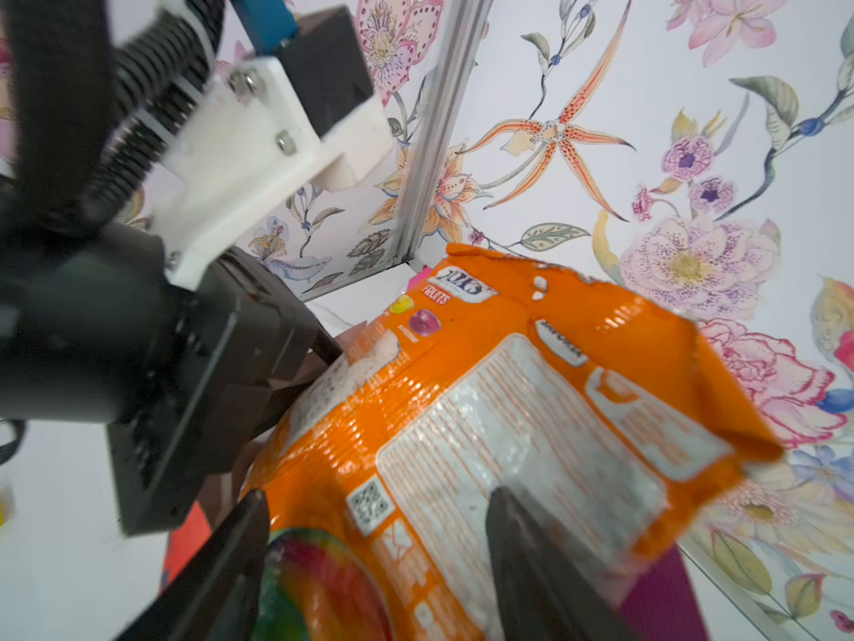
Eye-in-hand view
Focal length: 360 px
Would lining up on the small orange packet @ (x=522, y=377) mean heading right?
Yes.
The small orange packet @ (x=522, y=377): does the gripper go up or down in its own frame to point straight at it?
It's up.
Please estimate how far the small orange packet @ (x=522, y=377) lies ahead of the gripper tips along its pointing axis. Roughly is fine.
3 centimeters in the pointing direction.
